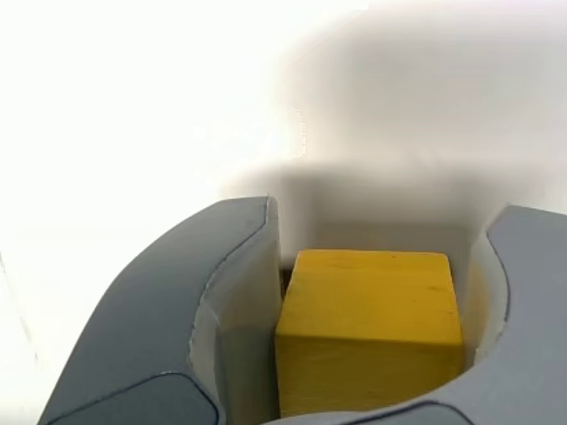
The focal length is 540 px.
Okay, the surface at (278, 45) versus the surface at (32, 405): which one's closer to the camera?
the surface at (278, 45)
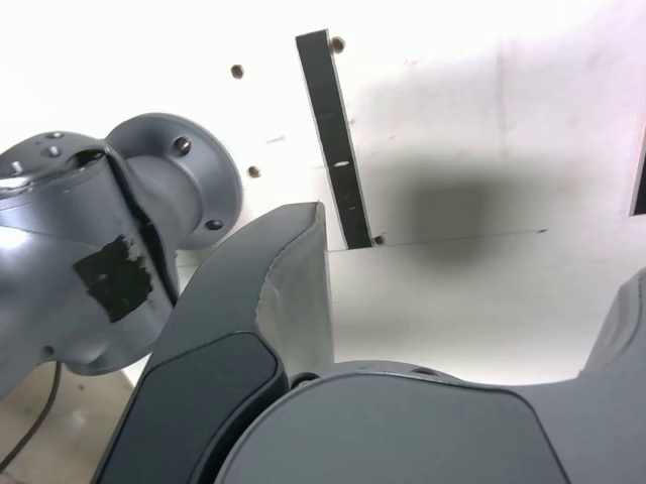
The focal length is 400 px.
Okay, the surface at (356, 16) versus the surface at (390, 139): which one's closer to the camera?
the surface at (356, 16)
